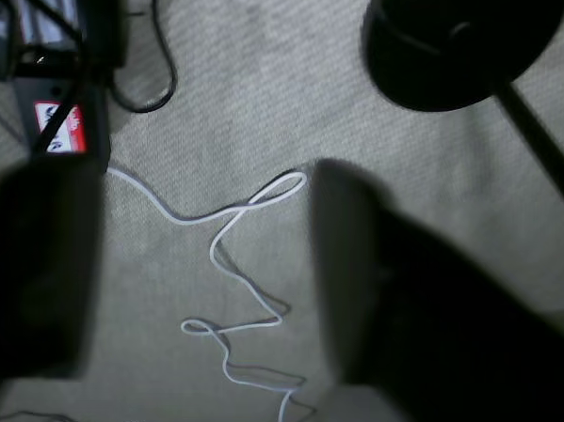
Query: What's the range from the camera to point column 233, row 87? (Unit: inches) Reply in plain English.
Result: From the viewpoint of this photo, point column 233, row 87 is 24.9 in away.
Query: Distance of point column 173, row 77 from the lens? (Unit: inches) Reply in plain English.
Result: Point column 173, row 77 has a depth from the camera of 24.0 in.
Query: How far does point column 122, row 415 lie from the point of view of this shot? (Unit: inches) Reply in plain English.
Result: Point column 122, row 415 sits 49.7 in from the camera.
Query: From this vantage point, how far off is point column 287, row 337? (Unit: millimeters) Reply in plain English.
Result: Point column 287, row 337 is at a depth of 1075 mm.
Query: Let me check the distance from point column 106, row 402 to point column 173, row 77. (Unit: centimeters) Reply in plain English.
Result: Taking depth into account, point column 106, row 402 and point column 173, row 77 are 92.0 cm apart.
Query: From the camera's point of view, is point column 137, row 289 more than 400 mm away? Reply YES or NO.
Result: YES
